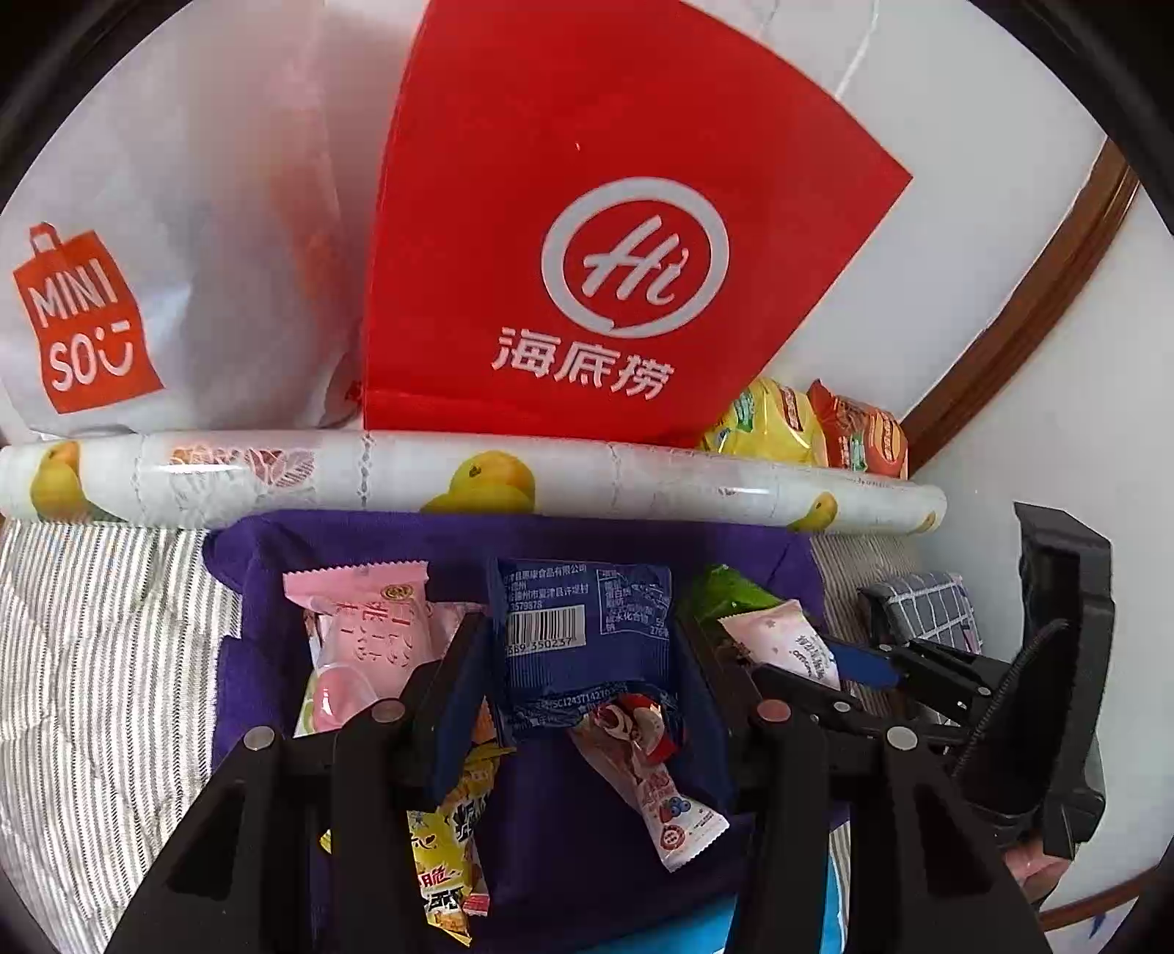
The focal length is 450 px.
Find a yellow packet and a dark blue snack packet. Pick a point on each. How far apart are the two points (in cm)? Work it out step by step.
Yellow packet: at (772, 422), depth ~ 35.3 cm
Dark blue snack packet: at (580, 634), depth ~ 10.9 cm
Difference across the image ~ 19.4 cm
Depth difference = 35.3 - 10.9 = 24.4 cm
Distance = sqrt(difference across the image**2 + depth difference**2) = sqrt(19.4**2 + 24.4**2) = 31.2 cm
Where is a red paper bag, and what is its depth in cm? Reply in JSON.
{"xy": [617, 200], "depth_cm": 14.6}
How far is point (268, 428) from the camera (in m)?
0.191
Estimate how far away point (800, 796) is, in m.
0.053
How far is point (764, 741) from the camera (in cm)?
6.9
